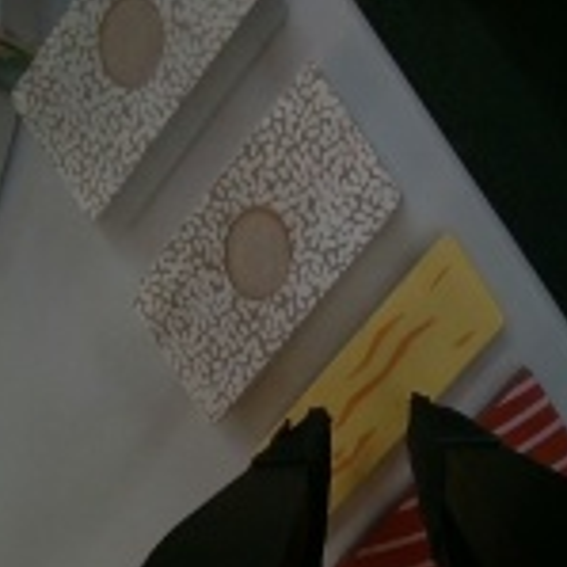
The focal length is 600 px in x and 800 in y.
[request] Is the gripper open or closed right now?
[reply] It's open
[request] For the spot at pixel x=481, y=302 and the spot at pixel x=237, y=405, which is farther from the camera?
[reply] the spot at pixel x=237, y=405
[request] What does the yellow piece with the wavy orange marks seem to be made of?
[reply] Painted wood, it seems
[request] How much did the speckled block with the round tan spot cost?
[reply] I can't tell its price from a photo.
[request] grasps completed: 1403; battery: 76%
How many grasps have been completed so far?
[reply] 1403 grasps have been completed so far.
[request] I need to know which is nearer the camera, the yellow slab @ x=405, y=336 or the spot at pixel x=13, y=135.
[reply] the yellow slab @ x=405, y=336
